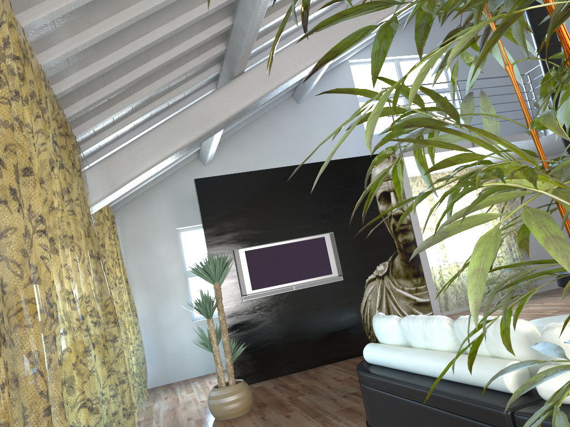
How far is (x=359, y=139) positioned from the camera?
877 cm

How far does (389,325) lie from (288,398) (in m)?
2.39

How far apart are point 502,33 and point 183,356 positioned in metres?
7.38

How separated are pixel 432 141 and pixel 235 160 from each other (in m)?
7.49

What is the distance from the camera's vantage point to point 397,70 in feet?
30.7

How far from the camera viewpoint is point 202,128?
469 cm

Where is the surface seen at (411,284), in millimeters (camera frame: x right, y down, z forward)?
(1704, 967, 6671)

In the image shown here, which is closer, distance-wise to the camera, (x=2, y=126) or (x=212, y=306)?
(x=212, y=306)

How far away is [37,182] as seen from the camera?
31.8 ft

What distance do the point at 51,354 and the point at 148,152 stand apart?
7.23m

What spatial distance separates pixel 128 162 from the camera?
176 inches

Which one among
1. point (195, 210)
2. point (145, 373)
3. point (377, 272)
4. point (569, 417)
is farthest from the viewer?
point (145, 373)

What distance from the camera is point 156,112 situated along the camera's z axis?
514cm

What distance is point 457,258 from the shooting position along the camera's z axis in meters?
13.7

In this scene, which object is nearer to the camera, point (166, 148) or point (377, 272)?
point (166, 148)

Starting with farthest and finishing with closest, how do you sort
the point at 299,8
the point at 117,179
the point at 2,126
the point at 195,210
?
the point at 2,126, the point at 195,210, the point at 299,8, the point at 117,179

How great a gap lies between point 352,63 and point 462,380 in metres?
7.85

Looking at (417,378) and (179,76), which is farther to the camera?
(179,76)

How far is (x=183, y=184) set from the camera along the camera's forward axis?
7855mm

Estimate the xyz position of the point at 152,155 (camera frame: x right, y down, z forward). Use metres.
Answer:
(-1.22, -0.53, 4.54)

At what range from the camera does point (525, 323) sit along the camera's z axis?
1.90m

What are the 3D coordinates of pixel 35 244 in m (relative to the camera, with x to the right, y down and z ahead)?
(-5.18, 0.64, 10.26)

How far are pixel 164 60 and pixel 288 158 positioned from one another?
448 centimetres
